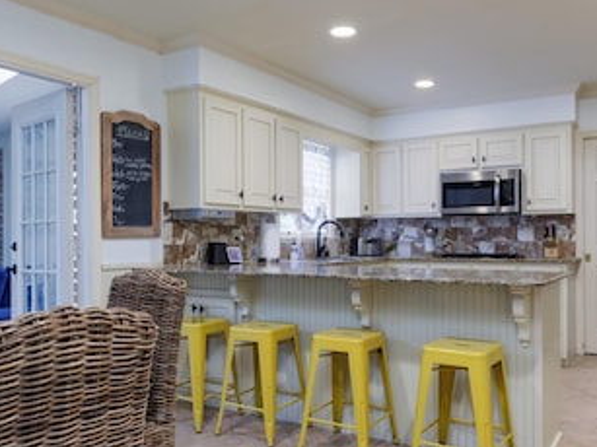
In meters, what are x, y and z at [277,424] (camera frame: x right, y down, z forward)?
(-0.12, 1.19, 3.24)

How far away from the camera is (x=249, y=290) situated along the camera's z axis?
11.2ft

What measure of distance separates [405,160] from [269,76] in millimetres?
1944

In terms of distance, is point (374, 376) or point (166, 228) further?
point (166, 228)

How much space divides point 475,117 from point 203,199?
2.92 metres

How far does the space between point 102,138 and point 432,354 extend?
2396 mm

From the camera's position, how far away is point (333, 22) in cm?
345

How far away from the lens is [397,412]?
2.89m

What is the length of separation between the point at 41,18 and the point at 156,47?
784 mm

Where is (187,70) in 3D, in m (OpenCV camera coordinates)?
(-0.73, -1.02, 3.79)

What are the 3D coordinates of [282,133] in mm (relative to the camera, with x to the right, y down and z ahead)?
(-110, -727, 4523)

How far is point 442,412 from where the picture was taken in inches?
105

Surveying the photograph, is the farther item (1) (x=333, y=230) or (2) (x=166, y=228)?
(1) (x=333, y=230)

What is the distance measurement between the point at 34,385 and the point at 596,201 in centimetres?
508

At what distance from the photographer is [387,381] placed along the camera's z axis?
2.82 metres

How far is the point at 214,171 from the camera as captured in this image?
3862 millimetres

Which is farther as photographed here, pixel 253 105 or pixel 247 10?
pixel 253 105

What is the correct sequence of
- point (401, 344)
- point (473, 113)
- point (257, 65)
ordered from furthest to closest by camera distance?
point (473, 113)
point (257, 65)
point (401, 344)

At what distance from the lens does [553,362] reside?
2.78 meters

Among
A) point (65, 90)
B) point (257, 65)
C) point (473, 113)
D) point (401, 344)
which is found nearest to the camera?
point (401, 344)

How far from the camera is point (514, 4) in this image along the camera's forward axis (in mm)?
3119

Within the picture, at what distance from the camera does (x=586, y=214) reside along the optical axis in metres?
4.92

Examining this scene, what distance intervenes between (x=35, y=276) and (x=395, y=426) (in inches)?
97.4
